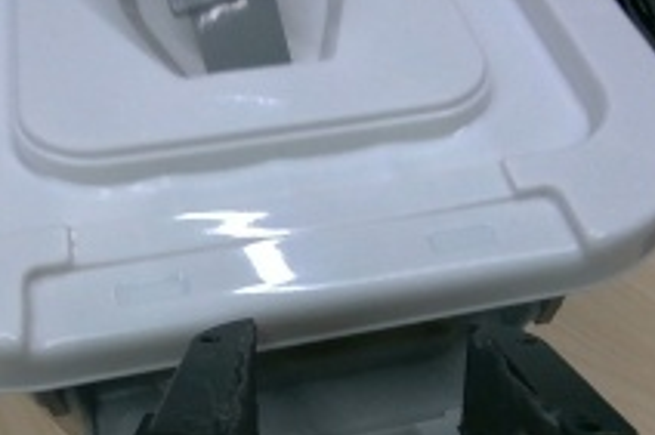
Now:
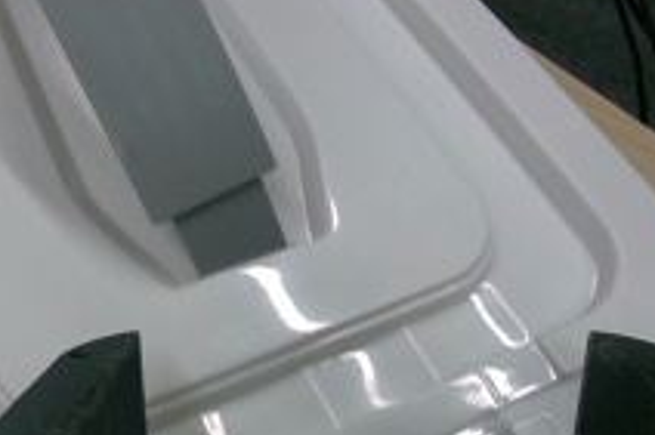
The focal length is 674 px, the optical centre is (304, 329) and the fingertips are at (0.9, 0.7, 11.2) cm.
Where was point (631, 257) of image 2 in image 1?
[621, 112]
